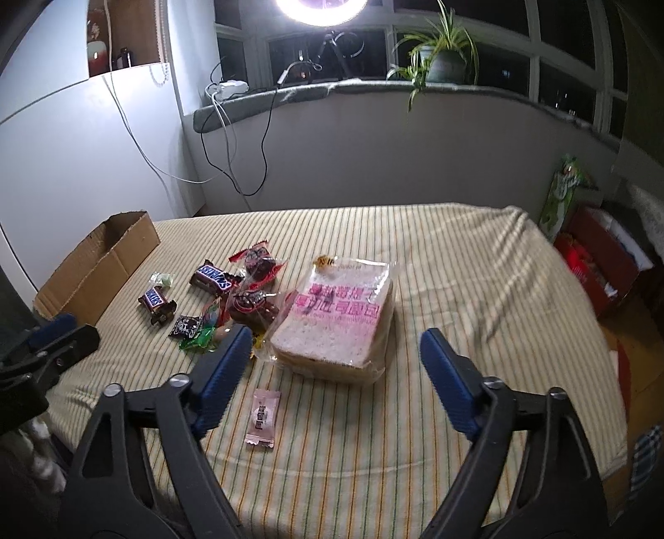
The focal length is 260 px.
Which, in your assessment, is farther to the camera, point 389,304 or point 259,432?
point 389,304

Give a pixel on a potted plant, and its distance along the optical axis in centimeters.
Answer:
(442,62), 47.6 centimeters

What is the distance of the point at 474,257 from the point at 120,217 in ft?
2.01

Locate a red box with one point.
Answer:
(601, 263)

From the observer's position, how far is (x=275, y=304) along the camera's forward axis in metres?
0.23

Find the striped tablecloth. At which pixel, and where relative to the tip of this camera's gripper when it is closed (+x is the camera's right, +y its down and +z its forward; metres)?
(456, 265), offset (0.141, -0.032, 0.145)

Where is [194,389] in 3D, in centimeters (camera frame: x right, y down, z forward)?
(-4.3, 4.0, 6.3)

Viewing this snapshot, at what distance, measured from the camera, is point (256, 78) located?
3.570ft

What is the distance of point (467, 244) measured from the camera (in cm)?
30.0

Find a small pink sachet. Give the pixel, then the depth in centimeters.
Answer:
[262, 417], 16.2 centimeters

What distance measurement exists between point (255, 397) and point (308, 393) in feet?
0.14

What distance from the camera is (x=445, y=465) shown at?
12.2 cm

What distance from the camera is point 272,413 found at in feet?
0.54

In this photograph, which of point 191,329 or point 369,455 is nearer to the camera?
point 369,455

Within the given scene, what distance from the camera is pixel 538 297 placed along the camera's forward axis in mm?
216

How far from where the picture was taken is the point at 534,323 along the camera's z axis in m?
0.20

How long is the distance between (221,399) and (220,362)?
0.043 ft

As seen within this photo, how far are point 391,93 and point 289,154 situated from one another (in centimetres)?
32.3

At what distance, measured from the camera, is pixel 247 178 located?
0.72m

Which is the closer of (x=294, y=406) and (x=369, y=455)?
(x=369, y=455)

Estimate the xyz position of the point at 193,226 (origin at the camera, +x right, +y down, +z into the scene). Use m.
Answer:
(-0.253, -0.063, 0.407)

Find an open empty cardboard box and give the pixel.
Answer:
(99, 265)
